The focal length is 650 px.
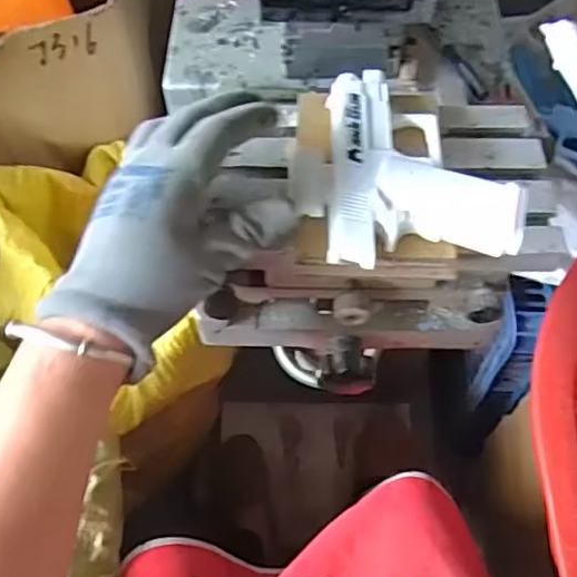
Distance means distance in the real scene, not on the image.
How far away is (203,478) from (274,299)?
75.2cm

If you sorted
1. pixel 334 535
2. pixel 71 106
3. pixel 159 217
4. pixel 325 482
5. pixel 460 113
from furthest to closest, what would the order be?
1. pixel 325 482
2. pixel 71 106
3. pixel 334 535
4. pixel 460 113
5. pixel 159 217

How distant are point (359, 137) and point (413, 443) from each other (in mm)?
807

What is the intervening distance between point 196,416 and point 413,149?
815 mm

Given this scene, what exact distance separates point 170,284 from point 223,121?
88mm

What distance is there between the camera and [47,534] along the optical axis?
0.287 m

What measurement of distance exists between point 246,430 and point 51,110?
629mm

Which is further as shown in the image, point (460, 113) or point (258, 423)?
point (258, 423)

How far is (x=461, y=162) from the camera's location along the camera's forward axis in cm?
41.1

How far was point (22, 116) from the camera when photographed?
709 millimetres

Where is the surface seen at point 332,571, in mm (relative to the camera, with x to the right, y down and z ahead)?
(40, 255, 585)

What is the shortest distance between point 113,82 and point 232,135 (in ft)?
1.423

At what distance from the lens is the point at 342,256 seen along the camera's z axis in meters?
0.349

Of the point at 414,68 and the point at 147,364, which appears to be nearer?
the point at 147,364

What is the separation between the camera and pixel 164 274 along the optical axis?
0.991 ft

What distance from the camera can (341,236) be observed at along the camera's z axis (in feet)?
1.141

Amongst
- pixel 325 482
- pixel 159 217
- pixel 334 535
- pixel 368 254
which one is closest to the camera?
pixel 159 217

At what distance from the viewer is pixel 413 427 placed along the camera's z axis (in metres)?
1.104

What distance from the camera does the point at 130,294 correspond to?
0.296m

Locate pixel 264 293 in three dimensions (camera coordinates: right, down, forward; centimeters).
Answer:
(-1.6, 0.3, 42.8)

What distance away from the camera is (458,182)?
366mm

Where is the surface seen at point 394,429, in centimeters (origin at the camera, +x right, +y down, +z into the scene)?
(17.9, 23.7, 109.7)

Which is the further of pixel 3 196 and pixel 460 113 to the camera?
pixel 3 196
